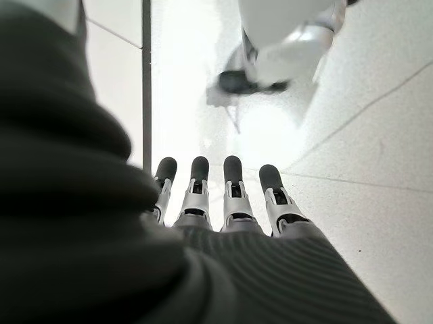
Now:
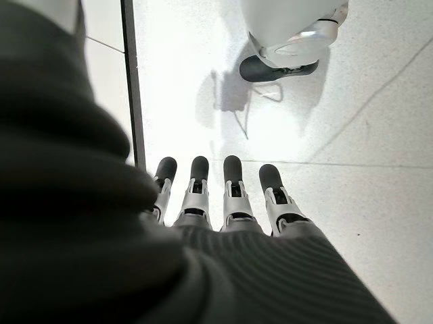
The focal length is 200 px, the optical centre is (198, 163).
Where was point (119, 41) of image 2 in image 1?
[138, 36]
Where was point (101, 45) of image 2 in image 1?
[122, 41]
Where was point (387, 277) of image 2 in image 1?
[382, 293]
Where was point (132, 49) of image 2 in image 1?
[147, 45]
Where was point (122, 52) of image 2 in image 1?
[140, 48]
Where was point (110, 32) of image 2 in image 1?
[130, 28]
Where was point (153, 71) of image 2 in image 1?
[168, 70]
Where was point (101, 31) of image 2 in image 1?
[121, 25]
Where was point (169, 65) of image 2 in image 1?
[185, 65]
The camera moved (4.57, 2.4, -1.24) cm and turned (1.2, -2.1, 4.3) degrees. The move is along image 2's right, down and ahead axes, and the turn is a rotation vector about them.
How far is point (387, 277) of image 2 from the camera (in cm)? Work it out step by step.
Same point in image 1: (382, 293)
Lens distortion: too large to triangulate
Depth ~ 50.1 cm
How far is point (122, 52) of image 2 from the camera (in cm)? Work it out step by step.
Same point in image 1: (140, 48)
Lens distortion: small
Without the rotation = (140, 48) rotated by (-1.2, 2.1, -4.3) degrees = (140, 59)
Disparity in x = 140 - 122 = 18 px
Pixels from centre = 140 - 198 = -58 px
Depth = (focal length * move right - pixels from centre * move ahead) / disparity = (200 * 4.57 - (-58) * (-1.24)) / 18 = (914 - 71.92) / 18 = 842.08 / 18 = 46.8 cm
